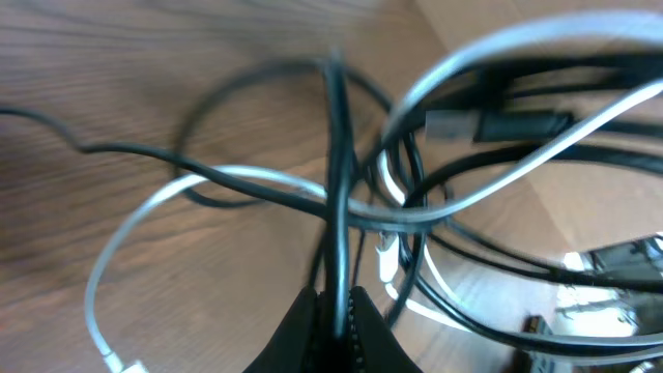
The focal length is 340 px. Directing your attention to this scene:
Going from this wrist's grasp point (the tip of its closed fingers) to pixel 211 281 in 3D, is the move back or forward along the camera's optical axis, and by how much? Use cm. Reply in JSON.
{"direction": "forward", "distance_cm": 18.6}

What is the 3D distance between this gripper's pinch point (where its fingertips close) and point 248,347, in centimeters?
22.1

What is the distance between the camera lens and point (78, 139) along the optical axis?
0.261 m

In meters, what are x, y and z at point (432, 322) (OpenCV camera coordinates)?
(0.125, 0.173, 0.427)

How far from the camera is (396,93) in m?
0.598

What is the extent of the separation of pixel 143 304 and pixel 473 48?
84.0 centimetres

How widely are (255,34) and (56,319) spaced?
366mm

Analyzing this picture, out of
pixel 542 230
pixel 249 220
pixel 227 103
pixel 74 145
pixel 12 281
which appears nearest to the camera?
pixel 12 281

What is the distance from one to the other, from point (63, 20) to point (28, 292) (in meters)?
0.230

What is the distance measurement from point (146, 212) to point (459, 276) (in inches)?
16.72

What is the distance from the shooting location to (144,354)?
0.234 metres

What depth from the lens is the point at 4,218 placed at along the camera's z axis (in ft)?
0.713

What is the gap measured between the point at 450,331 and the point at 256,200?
1.012 ft

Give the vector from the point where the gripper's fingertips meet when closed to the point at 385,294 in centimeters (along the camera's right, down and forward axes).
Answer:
(6.2, 9.4, 30.2)

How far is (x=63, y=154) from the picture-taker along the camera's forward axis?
0.251 m

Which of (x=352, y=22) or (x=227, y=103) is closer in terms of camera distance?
(x=227, y=103)

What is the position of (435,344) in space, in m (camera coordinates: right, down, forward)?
(0.126, 0.195, 0.415)

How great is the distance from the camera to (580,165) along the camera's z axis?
758 mm

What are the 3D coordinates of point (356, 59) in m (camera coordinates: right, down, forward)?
(0.038, -0.212, 0.561)

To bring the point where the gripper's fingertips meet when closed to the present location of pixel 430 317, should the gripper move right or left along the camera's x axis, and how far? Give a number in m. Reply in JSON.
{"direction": "right", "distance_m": 0.124}

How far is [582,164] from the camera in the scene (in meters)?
0.756

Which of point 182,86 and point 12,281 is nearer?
point 12,281

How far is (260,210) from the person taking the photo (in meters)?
0.336

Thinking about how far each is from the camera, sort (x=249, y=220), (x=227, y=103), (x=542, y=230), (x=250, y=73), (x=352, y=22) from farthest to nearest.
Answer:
(x=542, y=230) > (x=352, y=22) > (x=250, y=73) > (x=227, y=103) > (x=249, y=220)

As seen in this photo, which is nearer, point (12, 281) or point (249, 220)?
point (12, 281)

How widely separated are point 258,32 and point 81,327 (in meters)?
0.372

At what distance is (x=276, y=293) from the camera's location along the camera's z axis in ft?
1.026
